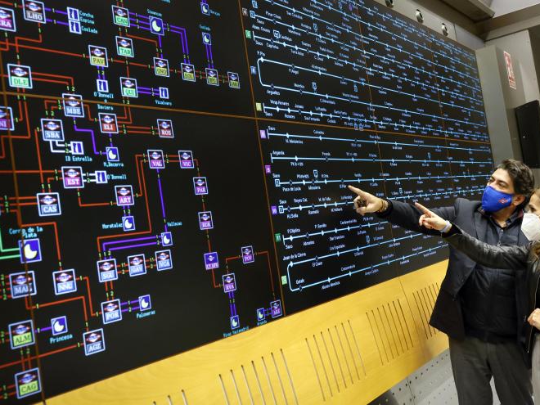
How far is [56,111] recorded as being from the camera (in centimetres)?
171

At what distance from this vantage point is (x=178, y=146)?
2.06 m

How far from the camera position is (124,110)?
189 centimetres

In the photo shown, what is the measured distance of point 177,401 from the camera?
6.07 feet

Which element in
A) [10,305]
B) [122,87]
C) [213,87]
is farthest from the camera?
[213,87]

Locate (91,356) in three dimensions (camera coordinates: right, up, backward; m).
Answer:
(-0.58, -0.50, -1.66)

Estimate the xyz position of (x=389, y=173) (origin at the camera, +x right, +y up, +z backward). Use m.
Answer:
(0.80, 0.19, -3.31)

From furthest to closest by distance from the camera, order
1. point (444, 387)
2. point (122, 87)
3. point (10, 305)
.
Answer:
point (444, 387) > point (122, 87) > point (10, 305)

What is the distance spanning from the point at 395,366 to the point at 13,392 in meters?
2.18

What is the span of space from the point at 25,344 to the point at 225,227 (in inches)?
35.5

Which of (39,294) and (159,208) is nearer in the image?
(39,294)

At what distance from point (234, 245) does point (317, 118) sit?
1007 millimetres

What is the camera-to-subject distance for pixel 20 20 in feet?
5.46

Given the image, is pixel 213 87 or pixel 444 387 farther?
pixel 444 387

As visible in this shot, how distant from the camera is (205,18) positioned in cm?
229

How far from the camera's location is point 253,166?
2378 mm

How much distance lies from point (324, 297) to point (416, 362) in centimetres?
105

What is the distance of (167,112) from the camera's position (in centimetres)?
204

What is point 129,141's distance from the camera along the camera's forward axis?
1.89 m

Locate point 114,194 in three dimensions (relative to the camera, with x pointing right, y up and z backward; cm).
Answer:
(-55, 3, -181)

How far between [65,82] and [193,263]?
2.67 ft

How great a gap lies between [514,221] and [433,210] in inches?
18.6

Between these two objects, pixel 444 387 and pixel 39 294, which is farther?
pixel 444 387
